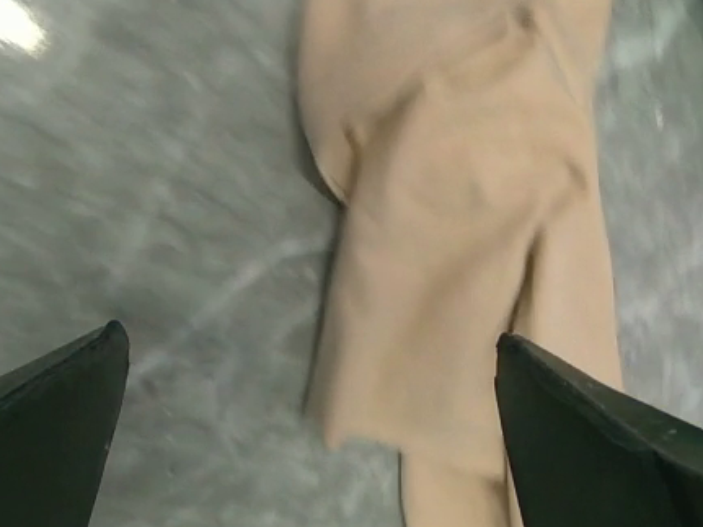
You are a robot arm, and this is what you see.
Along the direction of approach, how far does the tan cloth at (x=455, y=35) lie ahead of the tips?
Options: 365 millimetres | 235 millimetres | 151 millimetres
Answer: 151 millimetres
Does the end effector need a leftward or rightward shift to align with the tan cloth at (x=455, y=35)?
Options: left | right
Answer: right
